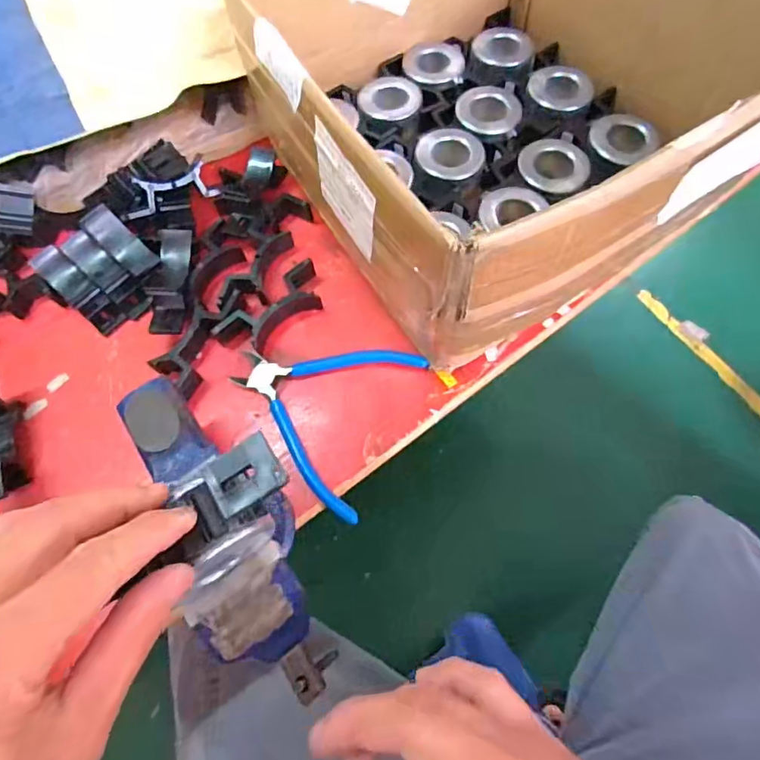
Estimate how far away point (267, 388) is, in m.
0.387
